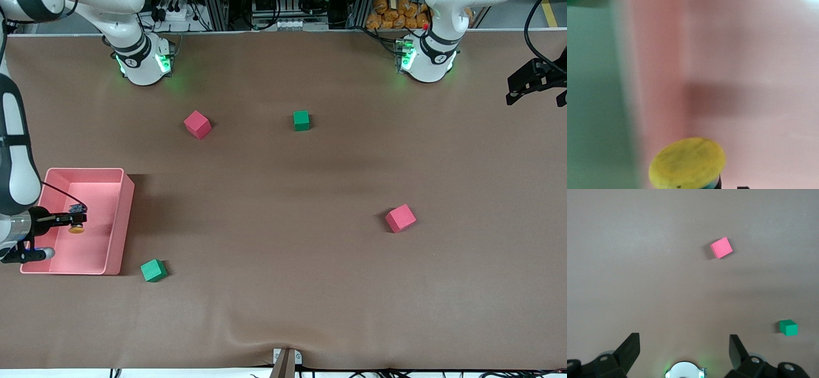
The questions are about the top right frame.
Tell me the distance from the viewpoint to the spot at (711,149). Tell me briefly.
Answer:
About 5.4 inches.
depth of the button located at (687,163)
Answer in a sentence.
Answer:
That's 5.1 inches.
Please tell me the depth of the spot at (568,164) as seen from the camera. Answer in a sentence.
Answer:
That's 15.5 inches.
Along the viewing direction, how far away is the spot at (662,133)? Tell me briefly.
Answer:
Depth: 10.4 inches.
